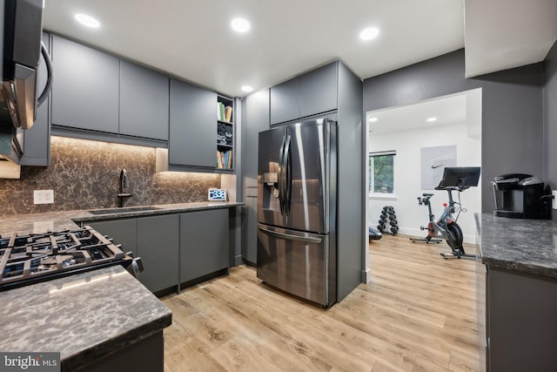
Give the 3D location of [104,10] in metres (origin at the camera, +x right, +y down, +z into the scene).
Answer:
(-1.28, -1.29, 1.70)

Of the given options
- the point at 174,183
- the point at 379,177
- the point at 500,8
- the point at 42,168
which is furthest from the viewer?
the point at 379,177

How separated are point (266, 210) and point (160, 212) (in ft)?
3.60

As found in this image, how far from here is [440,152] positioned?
4898mm

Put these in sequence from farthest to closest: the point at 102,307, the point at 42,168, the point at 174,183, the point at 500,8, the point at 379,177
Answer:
1. the point at 379,177
2. the point at 174,183
3. the point at 42,168
4. the point at 500,8
5. the point at 102,307

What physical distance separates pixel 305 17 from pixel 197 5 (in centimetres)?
80

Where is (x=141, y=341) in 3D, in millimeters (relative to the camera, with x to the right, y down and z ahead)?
(-276, 312, 466)

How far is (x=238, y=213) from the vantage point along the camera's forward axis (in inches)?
129

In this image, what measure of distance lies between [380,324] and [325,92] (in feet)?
7.23

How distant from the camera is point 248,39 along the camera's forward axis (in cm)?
205

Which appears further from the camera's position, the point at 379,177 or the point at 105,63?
the point at 379,177

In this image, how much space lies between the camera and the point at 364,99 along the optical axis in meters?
2.77

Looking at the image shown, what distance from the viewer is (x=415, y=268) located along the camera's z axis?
10.6ft

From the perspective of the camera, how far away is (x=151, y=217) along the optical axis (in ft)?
7.38

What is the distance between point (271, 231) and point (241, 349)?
117cm

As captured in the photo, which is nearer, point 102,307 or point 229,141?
point 102,307

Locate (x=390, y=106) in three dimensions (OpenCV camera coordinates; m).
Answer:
(1.25, -0.89, 2.59)

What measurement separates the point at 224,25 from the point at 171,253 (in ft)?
7.13

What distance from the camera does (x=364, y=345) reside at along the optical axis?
1.70 m

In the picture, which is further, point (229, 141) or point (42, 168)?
point (229, 141)

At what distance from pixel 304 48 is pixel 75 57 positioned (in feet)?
6.67

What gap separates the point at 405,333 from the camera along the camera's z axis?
72.2 inches

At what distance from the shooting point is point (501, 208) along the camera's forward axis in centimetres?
184
